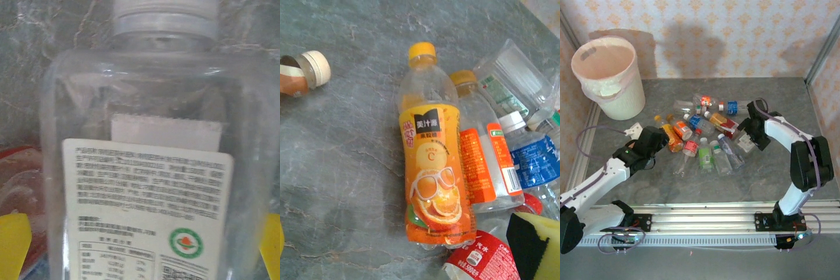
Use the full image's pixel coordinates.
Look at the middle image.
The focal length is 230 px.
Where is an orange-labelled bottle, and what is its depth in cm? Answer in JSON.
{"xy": [435, 175], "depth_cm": 19.9}
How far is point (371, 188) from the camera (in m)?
0.23
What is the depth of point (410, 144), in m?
0.22
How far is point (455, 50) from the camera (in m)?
0.33
